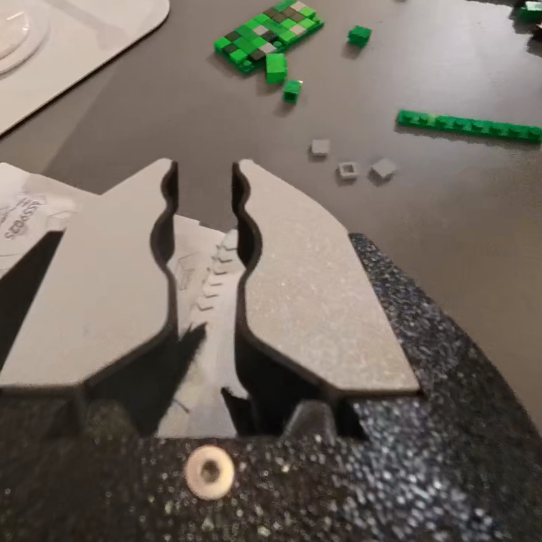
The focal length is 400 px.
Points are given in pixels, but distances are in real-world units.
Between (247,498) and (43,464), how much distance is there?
25mm

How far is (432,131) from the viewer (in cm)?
21.1

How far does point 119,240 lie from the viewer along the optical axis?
0.288 feet

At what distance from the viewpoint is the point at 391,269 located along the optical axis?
9.2cm

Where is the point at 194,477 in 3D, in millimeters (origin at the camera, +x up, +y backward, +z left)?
(-25, -55, 10)

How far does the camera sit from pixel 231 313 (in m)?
0.169

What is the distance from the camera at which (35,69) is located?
0.728ft

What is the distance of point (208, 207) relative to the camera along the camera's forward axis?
0.194 meters

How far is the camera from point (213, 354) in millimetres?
165

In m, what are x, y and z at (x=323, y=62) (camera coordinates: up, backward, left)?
(0.126, -0.228, -0.031)

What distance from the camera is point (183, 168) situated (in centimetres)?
20.2

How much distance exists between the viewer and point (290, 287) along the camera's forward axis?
8.4 cm

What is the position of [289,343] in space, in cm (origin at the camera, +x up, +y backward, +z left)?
(-1.1, -7.5, -0.2)
